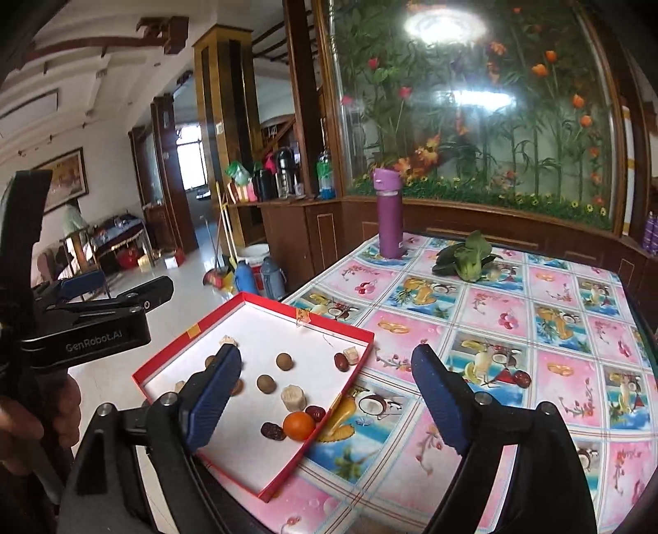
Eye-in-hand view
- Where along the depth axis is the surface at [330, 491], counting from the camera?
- approx. 177 mm
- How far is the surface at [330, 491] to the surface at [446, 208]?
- approx. 1354 mm
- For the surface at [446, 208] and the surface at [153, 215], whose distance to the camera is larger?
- the surface at [153, 215]
